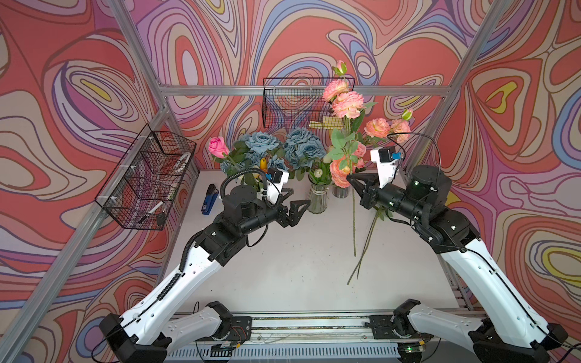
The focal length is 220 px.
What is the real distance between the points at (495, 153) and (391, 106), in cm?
43.6
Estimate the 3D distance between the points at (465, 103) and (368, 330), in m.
0.922
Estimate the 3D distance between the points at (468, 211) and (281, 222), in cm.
75.1
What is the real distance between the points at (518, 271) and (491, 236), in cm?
12.3
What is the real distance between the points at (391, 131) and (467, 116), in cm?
42.5
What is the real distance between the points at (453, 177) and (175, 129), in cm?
123.5
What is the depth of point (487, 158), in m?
0.763
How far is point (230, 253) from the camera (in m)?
0.476
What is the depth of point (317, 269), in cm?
88.4
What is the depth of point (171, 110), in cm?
97.5
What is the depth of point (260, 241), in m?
0.578
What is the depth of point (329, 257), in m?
0.911
